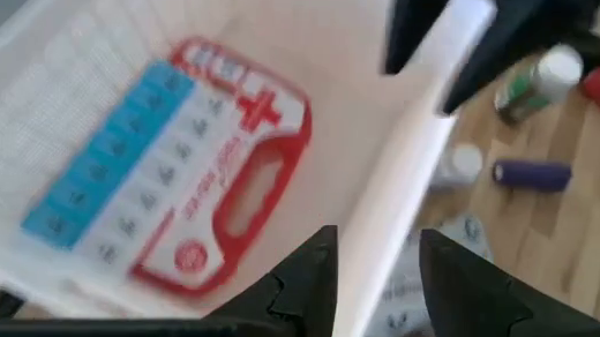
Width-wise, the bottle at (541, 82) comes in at 6 cm.
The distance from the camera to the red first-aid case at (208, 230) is 36 cm.
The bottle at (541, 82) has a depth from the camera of 49 cm.
